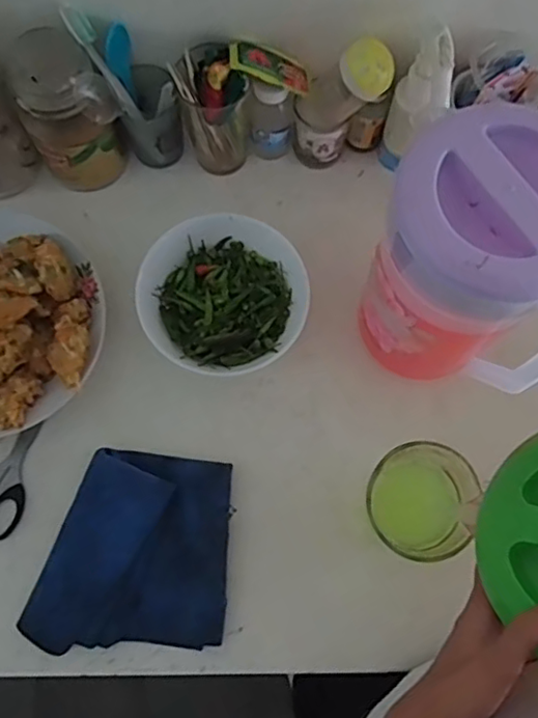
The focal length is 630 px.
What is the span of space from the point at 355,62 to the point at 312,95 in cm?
5.7

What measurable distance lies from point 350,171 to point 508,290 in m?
0.31

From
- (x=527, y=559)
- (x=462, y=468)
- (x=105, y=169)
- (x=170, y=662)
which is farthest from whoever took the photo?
(x=105, y=169)

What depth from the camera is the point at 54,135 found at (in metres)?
0.54

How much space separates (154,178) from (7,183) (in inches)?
5.41

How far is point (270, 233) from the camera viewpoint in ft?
1.83

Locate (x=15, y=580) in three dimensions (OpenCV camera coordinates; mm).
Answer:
(-210, 183, 511)

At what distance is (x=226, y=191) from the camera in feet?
2.04

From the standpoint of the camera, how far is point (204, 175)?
63.4cm

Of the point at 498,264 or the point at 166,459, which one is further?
the point at 166,459

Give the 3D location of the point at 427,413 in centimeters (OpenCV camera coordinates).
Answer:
(13.8, 4.8, 54.1)

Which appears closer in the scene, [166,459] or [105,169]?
[166,459]

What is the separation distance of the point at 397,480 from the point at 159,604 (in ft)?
0.72

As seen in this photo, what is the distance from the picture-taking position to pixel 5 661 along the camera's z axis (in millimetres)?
491

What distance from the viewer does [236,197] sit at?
24.36 inches

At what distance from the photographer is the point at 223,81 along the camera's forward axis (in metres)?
0.53

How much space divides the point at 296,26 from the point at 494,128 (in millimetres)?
403

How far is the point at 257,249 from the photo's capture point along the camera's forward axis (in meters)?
0.57

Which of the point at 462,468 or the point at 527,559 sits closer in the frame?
the point at 527,559

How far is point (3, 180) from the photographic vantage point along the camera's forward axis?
0.60 meters

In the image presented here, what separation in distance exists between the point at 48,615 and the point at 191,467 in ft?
0.54

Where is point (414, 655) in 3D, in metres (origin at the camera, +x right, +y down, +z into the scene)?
(0.118, 0.240, 0.491)

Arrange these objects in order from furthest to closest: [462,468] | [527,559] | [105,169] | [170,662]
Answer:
1. [105,169]
2. [170,662]
3. [462,468]
4. [527,559]
